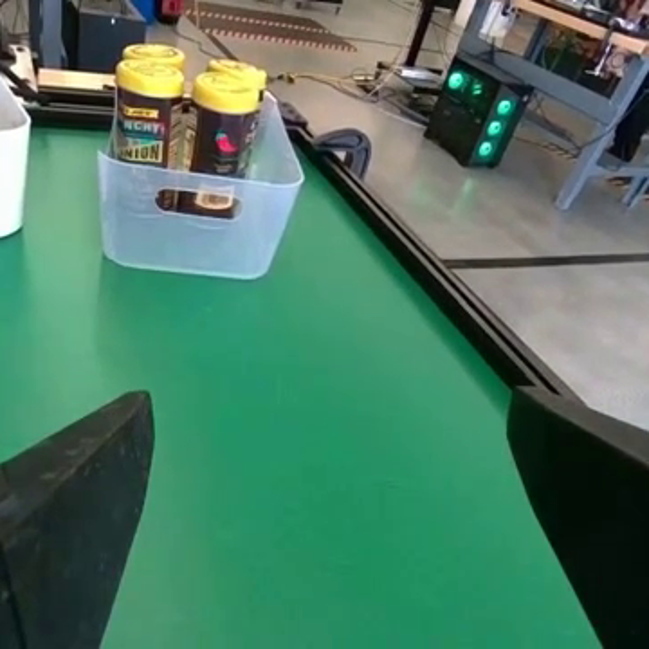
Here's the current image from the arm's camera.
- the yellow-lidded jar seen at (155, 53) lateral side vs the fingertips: Left.
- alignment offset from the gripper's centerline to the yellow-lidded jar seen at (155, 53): Left: 9.7cm, up: 8.9cm.
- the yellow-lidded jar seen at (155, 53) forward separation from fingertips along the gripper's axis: 39.4cm.
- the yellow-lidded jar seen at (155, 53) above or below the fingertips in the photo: Above.
